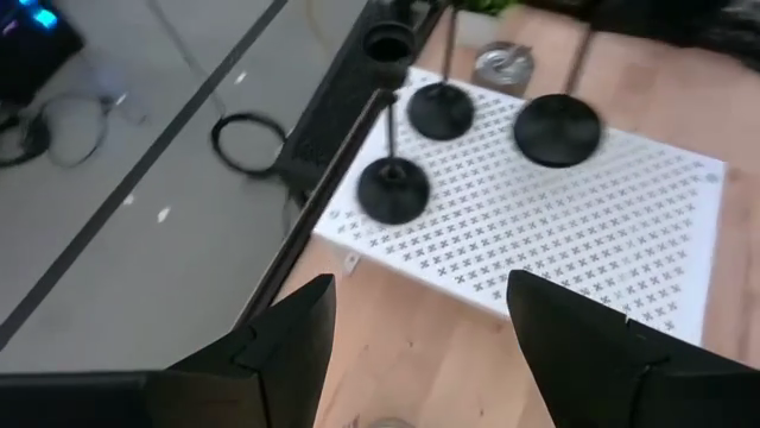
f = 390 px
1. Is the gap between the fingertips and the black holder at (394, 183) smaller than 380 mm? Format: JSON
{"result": true}
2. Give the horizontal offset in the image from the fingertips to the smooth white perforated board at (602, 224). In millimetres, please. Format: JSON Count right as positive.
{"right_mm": 181}
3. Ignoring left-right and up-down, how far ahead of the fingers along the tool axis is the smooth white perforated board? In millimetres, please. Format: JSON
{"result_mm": 216}
